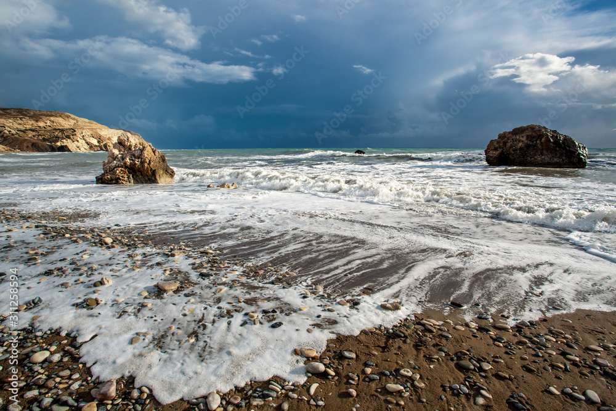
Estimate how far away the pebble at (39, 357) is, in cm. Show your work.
Edge pixels: (29, 361), (50, 352)
Actual size ~ 14.0 cm
Size in the image = sqrt((50 - 29)**2 + (361 - 352)**2) = 23 px
Focal length ~ 270 px
Depth = focal length * actual size / size in the image = 270 * 14.0 / 23 = 164.3 cm
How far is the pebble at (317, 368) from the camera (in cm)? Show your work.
Edge pixels: (306, 368), (325, 367)
Actual size ~ 12.3 cm
Size in the image = sqrt((325 - 306)**2 + (368 - 367)**2) = 19 px
Depth = focal length * actual size / size in the image = 270 * 12.3 / 19 = 174.8 cm
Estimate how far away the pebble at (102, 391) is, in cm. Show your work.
Edge pixels: (90, 392), (116, 392)
Actual size ~ 14.2 cm
Size in the image = 116 - 90 = 26 px
Depth = focal length * actual size / size in the image = 270 * 14.2 / 26 = 147.5 cm
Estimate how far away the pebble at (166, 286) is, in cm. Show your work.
Edge pixels: (154, 285), (178, 285)
Actual size ~ 23.2 cm
Size in the image = 178 - 154 = 24 px
Depth = focal length * actual size / size in the image = 270 * 23.2 / 24 = 261.0 cm
